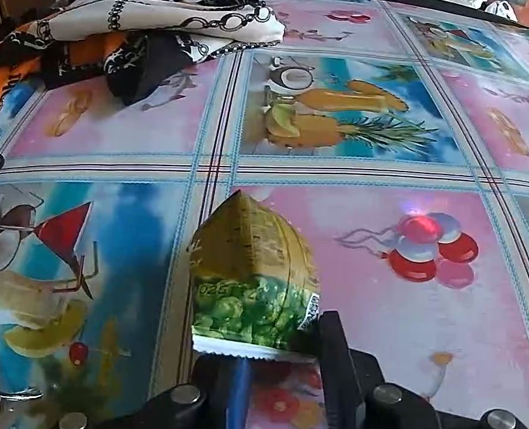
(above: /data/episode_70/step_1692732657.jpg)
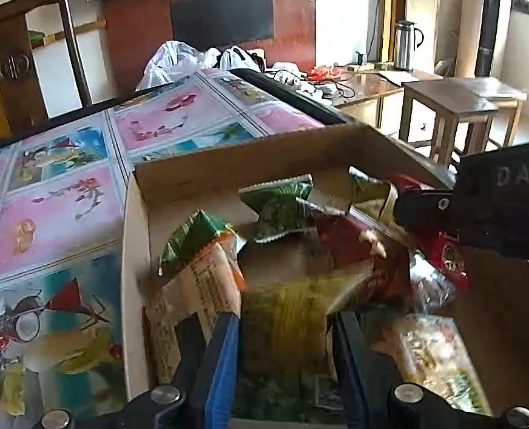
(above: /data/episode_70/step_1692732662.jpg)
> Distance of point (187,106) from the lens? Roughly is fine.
Its depth is about 470 mm.
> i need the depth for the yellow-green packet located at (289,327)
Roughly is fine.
Close to 104 mm.
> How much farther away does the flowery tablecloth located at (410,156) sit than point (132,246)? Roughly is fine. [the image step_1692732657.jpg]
Close to 40 mm.
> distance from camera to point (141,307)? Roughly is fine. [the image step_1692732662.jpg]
That's 192 mm.
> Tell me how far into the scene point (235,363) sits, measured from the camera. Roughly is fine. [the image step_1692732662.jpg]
Point (235,363) sits about 101 mm away.
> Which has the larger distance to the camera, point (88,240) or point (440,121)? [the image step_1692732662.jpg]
Point (440,121).
